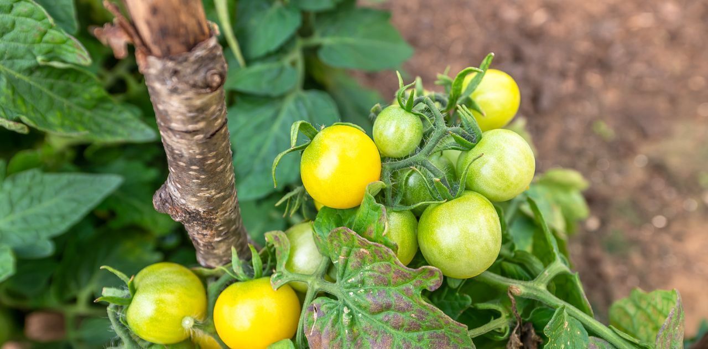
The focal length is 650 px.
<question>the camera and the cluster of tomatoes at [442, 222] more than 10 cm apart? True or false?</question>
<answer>true</answer>
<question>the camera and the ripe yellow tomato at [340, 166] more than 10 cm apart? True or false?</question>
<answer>true</answer>
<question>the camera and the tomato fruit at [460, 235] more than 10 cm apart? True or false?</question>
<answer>true</answer>
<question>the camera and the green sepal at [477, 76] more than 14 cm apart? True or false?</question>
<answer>true</answer>
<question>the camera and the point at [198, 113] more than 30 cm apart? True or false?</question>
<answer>false</answer>
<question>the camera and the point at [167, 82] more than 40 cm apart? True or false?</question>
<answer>false</answer>
